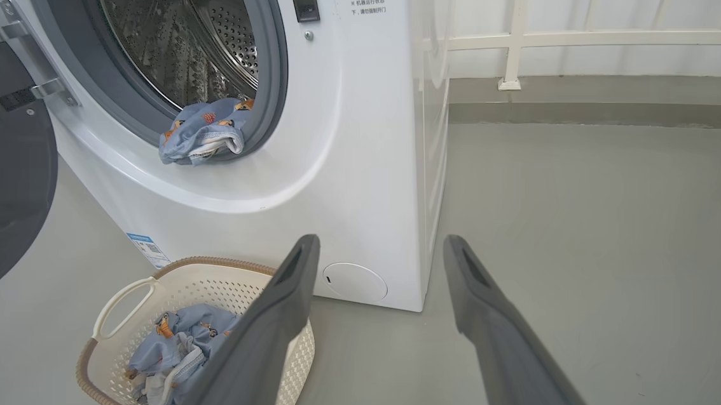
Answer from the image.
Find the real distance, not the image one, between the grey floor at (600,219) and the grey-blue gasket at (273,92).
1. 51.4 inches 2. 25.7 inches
2
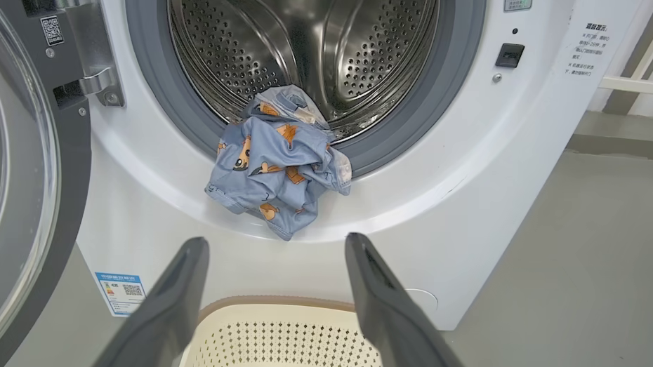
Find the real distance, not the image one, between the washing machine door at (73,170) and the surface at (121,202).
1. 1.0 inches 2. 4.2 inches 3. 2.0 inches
2
